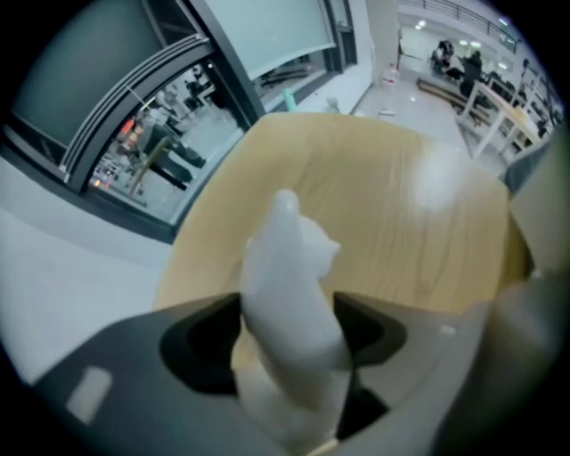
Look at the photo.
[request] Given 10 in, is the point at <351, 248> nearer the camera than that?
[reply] yes
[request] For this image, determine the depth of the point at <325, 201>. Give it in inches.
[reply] 6.1 in
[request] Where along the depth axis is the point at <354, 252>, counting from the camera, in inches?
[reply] 5.1 in
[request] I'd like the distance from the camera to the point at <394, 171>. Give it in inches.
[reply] 5.7 in
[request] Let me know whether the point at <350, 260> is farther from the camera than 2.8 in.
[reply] yes
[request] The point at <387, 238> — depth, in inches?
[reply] 4.9 in
